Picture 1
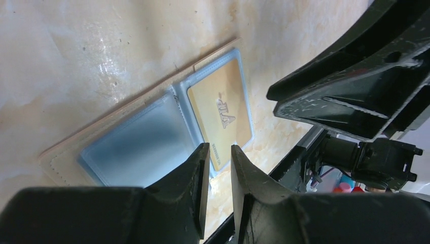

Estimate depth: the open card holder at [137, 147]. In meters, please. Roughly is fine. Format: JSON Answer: {"estimate_m": 0.14}
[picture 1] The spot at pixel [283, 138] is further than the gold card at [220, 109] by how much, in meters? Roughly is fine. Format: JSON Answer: {"estimate_m": 0.13}
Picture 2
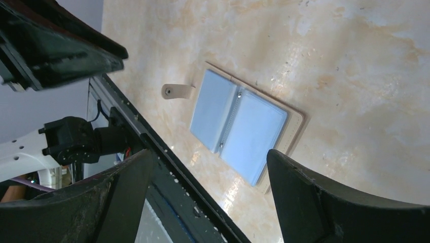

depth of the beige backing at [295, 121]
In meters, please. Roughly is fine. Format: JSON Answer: {"estimate_m": 0.21}
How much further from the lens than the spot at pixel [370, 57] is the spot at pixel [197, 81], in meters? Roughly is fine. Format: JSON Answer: {"estimate_m": 0.15}
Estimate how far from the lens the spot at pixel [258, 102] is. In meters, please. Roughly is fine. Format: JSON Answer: {"estimate_m": 0.24}
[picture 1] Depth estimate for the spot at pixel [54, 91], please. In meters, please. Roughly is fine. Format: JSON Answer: {"estimate_m": 0.10}
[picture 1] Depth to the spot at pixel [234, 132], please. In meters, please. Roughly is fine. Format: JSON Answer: {"estimate_m": 0.21}
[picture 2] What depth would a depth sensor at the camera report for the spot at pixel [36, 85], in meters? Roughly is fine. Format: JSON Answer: {"estimate_m": 0.21}
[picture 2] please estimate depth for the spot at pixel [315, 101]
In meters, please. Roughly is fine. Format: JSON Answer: {"estimate_m": 0.20}
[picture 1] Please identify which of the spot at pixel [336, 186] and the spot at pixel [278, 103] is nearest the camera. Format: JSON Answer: {"estimate": "spot at pixel [278, 103]"}
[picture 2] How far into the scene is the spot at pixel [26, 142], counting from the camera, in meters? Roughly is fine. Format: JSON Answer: {"estimate_m": 0.38}
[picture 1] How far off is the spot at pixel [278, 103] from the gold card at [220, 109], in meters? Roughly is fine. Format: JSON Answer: {"estimate_m": 0.05}
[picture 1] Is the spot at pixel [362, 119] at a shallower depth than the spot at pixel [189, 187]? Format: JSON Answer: {"estimate": false}
